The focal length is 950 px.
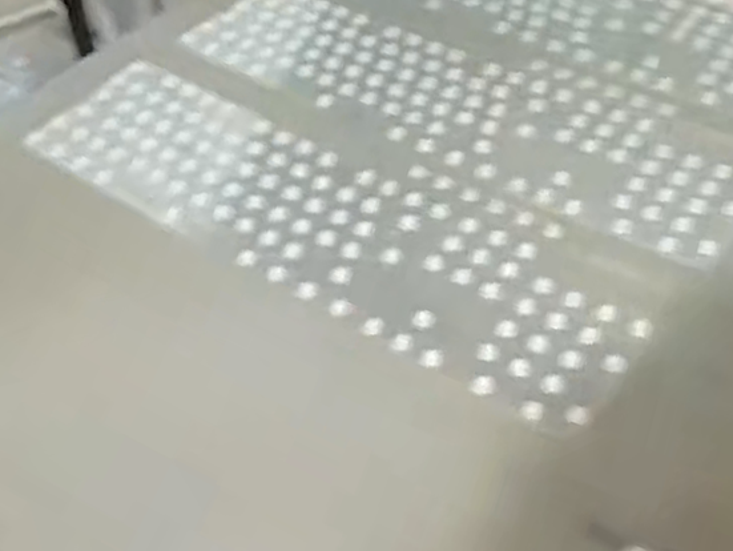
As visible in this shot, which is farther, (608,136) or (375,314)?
(608,136)

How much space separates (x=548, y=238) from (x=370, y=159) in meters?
0.125

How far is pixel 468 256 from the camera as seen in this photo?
53.5 cm

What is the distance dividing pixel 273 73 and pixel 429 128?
0.123 meters

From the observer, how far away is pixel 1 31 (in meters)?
1.717

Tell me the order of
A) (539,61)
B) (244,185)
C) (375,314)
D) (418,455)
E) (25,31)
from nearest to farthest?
(418,455), (375,314), (244,185), (539,61), (25,31)

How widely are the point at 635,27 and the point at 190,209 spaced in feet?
1.129

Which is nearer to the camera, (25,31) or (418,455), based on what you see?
(418,455)

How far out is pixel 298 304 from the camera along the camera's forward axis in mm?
515

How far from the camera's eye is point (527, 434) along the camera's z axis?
1.478ft

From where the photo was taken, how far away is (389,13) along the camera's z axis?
706 mm

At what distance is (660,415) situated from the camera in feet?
1.471

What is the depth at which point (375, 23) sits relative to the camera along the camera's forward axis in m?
0.697

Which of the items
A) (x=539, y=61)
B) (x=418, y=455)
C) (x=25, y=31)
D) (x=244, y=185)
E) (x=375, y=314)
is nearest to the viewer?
(x=418, y=455)

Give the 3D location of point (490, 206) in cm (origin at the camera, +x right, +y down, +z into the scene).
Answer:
(7.3, -4.0, 56.0)

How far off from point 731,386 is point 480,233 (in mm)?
160

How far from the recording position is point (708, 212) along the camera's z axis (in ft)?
1.780

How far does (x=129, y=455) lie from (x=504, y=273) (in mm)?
219

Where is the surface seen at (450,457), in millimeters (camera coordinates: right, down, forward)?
(39, 84, 446)

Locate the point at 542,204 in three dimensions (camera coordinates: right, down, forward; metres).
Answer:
(0.103, -0.042, 0.559)

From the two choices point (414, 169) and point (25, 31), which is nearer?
point (414, 169)

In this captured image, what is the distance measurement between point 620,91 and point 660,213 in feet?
0.390

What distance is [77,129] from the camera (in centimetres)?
62.2
